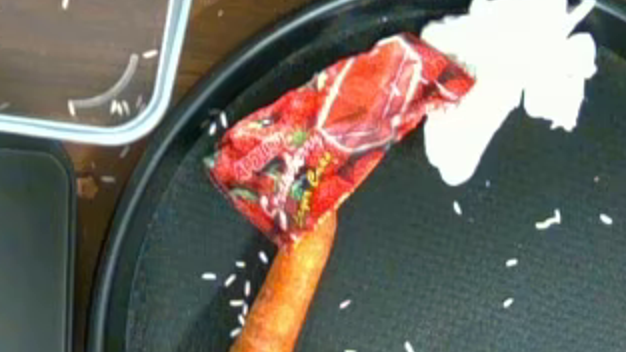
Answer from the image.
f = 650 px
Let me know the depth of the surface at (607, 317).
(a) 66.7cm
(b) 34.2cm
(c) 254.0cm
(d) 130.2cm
(b)
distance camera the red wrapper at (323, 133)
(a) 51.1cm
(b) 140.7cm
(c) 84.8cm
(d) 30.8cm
(d)
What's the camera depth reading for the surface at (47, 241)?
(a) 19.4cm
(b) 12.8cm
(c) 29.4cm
(c)
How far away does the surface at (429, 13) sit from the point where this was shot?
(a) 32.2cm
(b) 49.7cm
(a)
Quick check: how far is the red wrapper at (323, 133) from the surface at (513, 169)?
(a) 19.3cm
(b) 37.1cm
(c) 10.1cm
(c)
